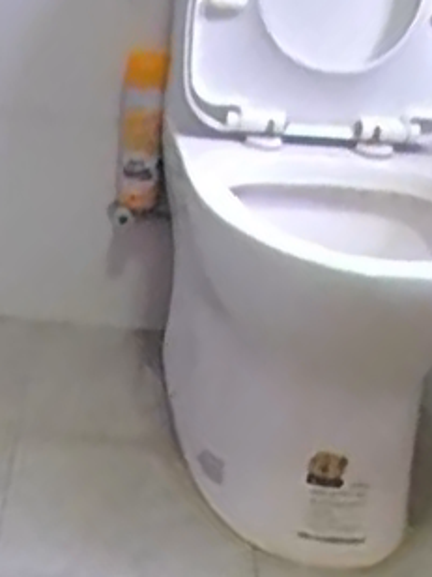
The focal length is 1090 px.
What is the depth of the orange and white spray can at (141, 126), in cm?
182.1
